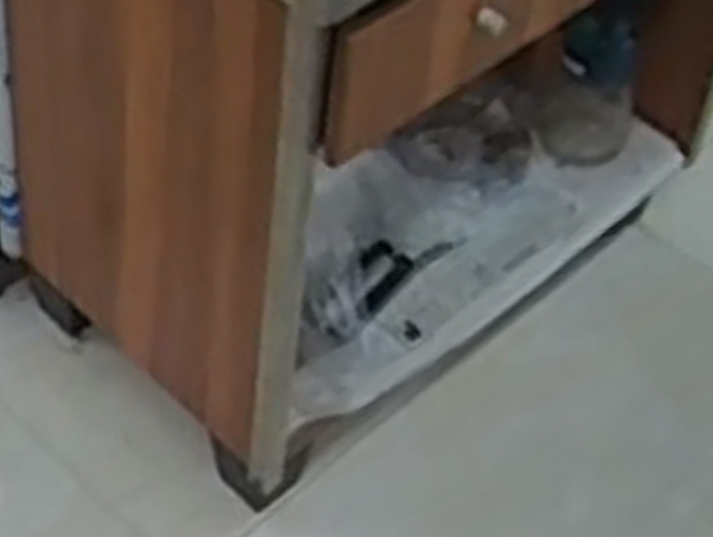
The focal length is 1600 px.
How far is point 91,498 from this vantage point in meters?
1.74

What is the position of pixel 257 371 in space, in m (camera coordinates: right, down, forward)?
(-0.094, 0.097, 1.528)

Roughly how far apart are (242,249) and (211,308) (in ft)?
0.40

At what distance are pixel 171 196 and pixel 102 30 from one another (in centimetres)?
16.9

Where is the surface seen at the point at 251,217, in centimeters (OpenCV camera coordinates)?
(-9.1, -4.4, 139.1)

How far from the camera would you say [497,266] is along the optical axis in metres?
1.83

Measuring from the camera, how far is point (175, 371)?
65.35 inches

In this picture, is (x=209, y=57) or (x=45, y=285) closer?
(x=209, y=57)

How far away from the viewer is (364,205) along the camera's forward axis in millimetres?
1769

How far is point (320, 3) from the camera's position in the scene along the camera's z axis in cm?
115.2

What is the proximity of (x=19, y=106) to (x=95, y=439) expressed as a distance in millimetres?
403

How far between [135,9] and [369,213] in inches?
18.76

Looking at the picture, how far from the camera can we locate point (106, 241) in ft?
5.33

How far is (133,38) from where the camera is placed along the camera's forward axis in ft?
4.61

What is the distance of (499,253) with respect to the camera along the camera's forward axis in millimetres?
1835

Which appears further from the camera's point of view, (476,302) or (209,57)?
(476,302)

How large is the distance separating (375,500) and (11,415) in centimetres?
42.6

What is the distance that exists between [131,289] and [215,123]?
329 mm

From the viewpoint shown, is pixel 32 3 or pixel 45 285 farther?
pixel 45 285

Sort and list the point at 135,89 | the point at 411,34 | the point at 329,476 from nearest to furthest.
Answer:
the point at 411,34 < the point at 135,89 < the point at 329,476

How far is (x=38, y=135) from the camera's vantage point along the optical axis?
161.9 centimetres

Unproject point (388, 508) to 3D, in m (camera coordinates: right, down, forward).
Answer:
(0.031, 0.246, 1.690)

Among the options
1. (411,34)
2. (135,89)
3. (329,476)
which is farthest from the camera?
(329,476)
